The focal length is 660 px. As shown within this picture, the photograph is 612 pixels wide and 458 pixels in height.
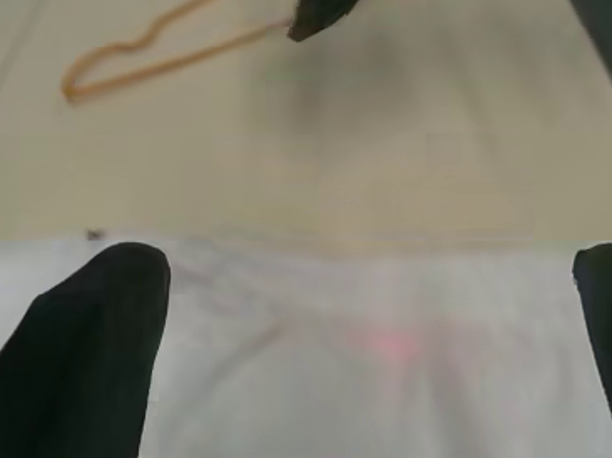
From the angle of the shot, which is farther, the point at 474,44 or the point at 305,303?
the point at 474,44

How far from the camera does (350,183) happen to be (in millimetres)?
319

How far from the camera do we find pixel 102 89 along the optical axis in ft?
1.428

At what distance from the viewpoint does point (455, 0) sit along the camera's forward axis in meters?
0.412

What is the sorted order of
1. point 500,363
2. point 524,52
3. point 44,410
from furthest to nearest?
point 524,52 > point 500,363 > point 44,410

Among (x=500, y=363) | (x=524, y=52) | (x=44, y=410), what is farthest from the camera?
(x=524, y=52)

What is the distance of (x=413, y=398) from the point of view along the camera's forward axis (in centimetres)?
22.0

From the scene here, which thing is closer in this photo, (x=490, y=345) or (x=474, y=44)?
(x=490, y=345)

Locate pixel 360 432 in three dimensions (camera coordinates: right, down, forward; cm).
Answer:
(1.8, 6.6, 21.6)

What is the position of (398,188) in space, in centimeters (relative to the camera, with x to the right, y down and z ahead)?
(4.3, -1.9, 31.0)

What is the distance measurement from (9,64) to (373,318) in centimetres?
37.5

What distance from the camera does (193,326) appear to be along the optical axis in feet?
0.844

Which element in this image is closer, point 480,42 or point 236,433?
point 236,433

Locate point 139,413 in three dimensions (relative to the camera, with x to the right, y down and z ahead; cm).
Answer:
(-2.1, 2.4, 8.6)

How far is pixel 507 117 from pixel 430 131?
38 mm

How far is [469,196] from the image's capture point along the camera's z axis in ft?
0.969

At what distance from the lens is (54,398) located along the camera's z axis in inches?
2.56

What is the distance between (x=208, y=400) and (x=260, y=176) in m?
0.137

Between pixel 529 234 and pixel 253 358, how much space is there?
4.85 inches

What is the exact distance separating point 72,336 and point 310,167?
0.267 meters

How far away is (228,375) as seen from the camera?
0.785 ft

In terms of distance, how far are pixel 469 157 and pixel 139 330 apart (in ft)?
0.823

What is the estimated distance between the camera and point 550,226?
0.272 m
